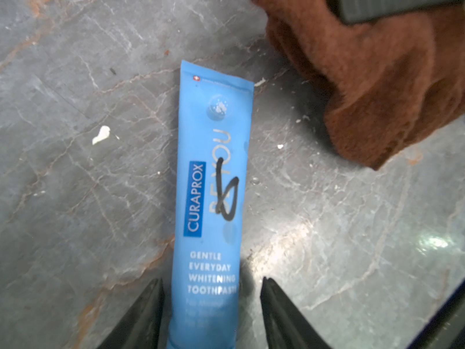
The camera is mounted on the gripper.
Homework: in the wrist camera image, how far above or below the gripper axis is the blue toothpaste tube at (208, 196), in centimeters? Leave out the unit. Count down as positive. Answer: -4.0
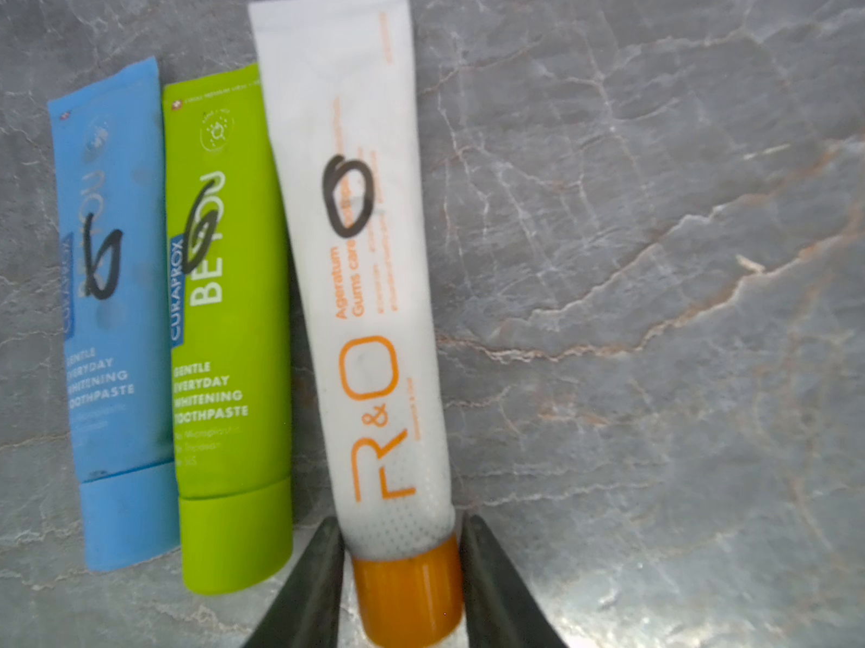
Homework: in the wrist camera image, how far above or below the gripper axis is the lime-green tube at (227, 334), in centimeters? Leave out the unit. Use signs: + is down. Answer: -4.0
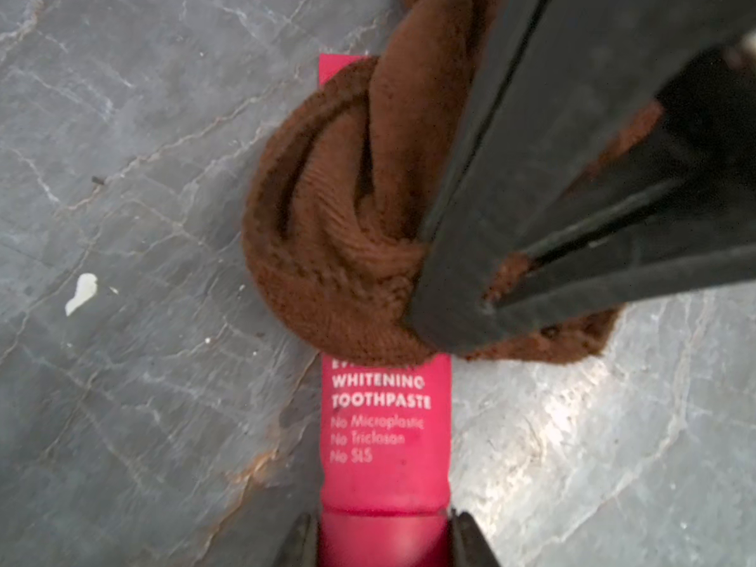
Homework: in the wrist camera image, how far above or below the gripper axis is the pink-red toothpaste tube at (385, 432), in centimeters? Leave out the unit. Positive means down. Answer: -2.5
